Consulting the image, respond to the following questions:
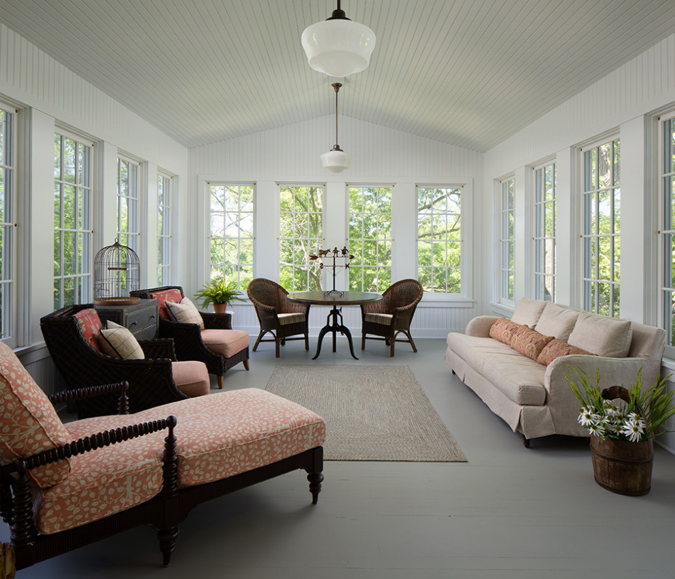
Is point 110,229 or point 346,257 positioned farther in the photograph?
point 346,257

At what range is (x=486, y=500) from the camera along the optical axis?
2.58m

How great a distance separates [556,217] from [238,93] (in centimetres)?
384

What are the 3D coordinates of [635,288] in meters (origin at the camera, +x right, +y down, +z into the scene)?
(2.27, -0.01, 3.78)

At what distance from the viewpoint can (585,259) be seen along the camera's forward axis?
479cm

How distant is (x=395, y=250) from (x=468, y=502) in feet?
17.8

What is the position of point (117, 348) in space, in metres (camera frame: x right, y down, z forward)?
(-1.50, 0.40, 3.39)

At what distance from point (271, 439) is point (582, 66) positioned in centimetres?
386

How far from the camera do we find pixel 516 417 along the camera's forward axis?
3.34 meters

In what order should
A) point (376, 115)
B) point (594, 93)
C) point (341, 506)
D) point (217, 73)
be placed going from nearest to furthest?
point (341, 506) → point (594, 93) → point (217, 73) → point (376, 115)

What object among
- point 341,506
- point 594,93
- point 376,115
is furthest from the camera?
point 376,115

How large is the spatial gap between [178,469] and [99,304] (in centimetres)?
234

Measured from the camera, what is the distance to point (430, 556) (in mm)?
2084

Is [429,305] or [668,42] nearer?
[668,42]

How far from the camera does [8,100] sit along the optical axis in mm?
3510

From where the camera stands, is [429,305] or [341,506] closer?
[341,506]

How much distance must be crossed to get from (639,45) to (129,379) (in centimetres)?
425

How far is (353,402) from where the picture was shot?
4.29 meters

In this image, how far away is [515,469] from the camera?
298cm

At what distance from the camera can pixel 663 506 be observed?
2.51m

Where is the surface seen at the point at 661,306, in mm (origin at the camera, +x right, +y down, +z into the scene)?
(2372, 127, 3637)

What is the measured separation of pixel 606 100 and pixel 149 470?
4.36 meters

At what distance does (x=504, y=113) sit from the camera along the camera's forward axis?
18.5ft
